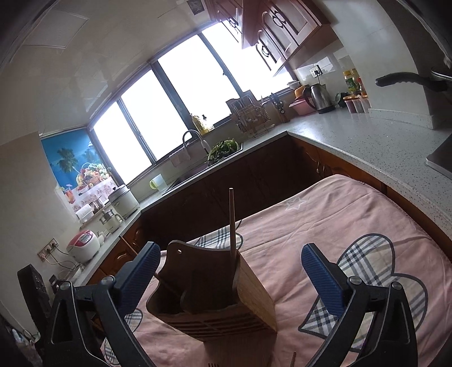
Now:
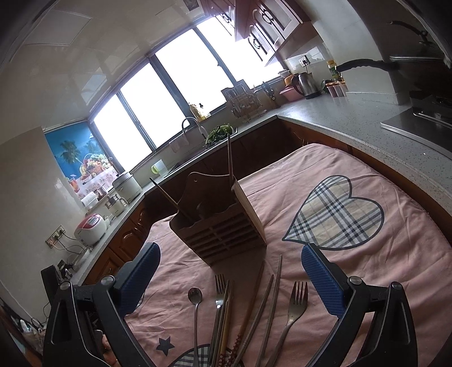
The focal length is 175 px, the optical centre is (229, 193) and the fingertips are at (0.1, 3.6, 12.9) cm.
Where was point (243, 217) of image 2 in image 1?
[245, 317]
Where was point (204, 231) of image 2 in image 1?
[193, 322]
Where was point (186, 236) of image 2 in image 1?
[170, 322]
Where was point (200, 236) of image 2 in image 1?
[188, 324]
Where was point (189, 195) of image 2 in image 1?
[175, 265]
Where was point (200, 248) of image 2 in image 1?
[189, 331]
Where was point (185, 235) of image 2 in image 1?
[169, 320]
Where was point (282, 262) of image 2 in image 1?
[295, 362]
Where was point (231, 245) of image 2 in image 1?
[230, 333]
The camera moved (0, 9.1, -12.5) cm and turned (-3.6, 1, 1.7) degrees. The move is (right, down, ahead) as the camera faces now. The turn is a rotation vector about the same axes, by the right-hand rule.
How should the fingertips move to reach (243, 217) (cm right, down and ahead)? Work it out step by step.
In image 1: (245, 317)
Lens distortion: too large to triangulate
Depth by eye ≈ 29.9 cm
Right of the camera = (x - centre x) · depth / focal length = (243 - 229) · 29.9 / 175 = 2.4 cm
Down from the camera = (y - centre y) · depth / focal length = (217 - 193) · 29.9 / 175 = 4.1 cm
Offset = (right, down, depth) - fingertips = (2.4, 4.1, 29.9) - (0.1, 3.6, 12.9) = (2.3, 0.5, 17.0) cm
Between the fingers? no
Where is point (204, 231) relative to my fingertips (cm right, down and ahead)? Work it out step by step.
In image 1: (193, 322)
Lens distortion: too large to triangulate
Depth by eye ≈ 31.7 cm
Right of the camera ≈ -4.7 cm
Down from the camera ≈ 7.0 cm
Offset = (right, down, depth) - fingertips = (-4.7, 7.0, 31.7) - (0.1, 3.6, 12.9) = (-4.8, 3.4, 18.8) cm
Between the fingers? no
